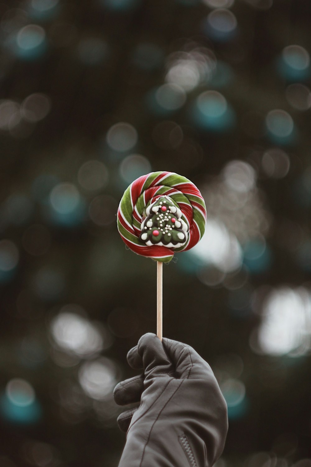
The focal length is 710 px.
In reality, the wooden stick at [159, 299] is 0.4 centimeters wide.
From where the picture was taken, the wooden stick at [159, 299] is about 56.2 centimeters away.
From the viewpoint of this photo, the lollipop at [160, 219] is 58.2 centimeters away.
